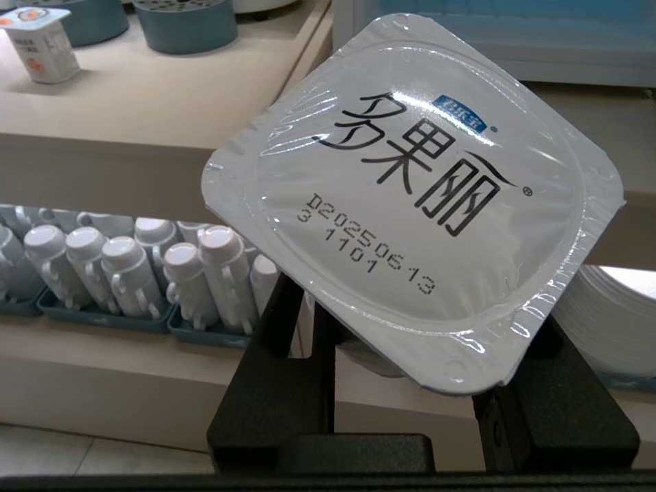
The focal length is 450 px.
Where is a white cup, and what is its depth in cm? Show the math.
Location: (44, 238)
Edges: (37, 226), (73, 309)
Size in pixels = sqrt((73 - 37)**2 + (309 - 226)**2) = 90 px
True size ~ 16.4 cm
Distance = focal length * true size / size in pixels = 450 * 16.4 / 90 = 82.0 cm
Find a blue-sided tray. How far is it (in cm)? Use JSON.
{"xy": [90, 315], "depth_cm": 83.0}
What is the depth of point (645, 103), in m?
0.465
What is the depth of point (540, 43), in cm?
45.1
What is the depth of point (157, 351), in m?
0.812
